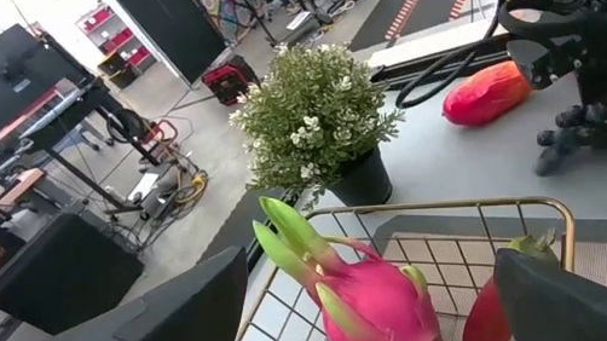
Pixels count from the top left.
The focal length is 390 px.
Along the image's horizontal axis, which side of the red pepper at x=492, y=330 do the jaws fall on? left
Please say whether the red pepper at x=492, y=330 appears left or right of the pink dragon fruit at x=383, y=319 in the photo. right
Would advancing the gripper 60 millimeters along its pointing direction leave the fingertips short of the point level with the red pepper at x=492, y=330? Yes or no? yes
